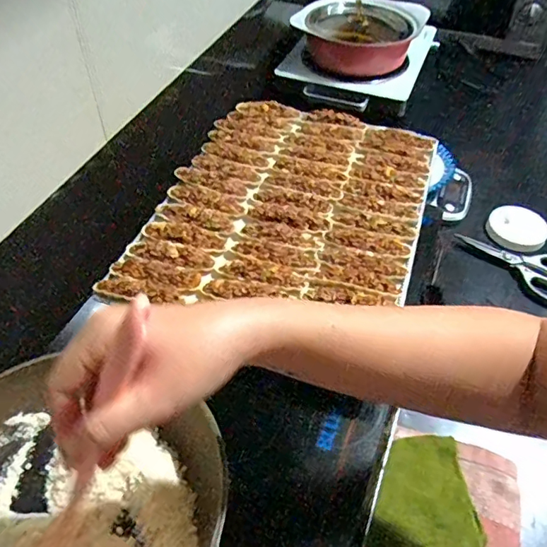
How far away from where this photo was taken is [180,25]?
1.225 m

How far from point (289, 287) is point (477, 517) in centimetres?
30.2

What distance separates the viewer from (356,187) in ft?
2.213

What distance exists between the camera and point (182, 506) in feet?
1.316

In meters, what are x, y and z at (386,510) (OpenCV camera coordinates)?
(0.112, 0.235, 0.497)

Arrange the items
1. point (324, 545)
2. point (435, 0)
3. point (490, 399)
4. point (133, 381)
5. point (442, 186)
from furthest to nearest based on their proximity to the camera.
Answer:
point (435, 0) > point (442, 186) > point (324, 545) > point (490, 399) > point (133, 381)

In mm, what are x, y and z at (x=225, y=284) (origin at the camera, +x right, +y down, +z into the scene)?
(-52, 12, 546)

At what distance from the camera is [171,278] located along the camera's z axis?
1.807 ft

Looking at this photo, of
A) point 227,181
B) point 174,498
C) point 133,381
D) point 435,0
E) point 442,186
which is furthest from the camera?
point 435,0

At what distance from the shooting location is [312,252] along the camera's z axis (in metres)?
0.593

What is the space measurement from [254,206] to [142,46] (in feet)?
2.684

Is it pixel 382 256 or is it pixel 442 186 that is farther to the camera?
pixel 442 186

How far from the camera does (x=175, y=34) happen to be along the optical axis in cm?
123.3

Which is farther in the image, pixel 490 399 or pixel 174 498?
pixel 174 498

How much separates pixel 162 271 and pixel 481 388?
0.352 m

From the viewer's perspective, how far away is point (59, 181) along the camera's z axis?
22.63 inches

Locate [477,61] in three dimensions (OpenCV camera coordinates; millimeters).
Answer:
(508, -529, 1253)

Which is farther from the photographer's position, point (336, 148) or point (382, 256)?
point (336, 148)

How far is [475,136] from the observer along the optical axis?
1.438 meters

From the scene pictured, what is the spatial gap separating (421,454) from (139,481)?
302 mm

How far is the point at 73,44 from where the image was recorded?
1.764 ft

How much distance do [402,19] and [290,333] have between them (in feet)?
3.390

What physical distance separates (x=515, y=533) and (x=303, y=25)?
37.78 inches
